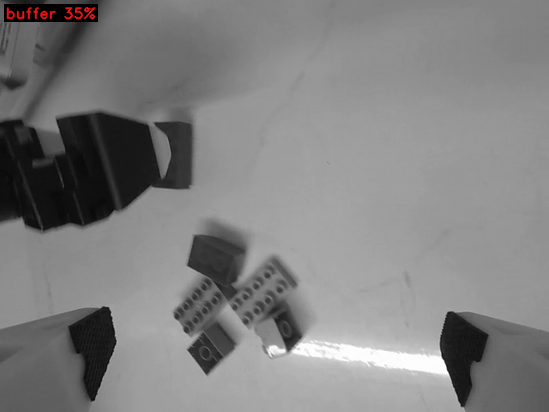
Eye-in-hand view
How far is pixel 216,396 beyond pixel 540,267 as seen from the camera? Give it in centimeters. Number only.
12.6

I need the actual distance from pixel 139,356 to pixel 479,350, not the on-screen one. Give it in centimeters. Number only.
39.7

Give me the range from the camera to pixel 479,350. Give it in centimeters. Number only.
7.8

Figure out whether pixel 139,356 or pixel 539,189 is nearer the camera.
pixel 539,189

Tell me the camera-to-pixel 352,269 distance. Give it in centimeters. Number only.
27.1

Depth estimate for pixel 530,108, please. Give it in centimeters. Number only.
21.3

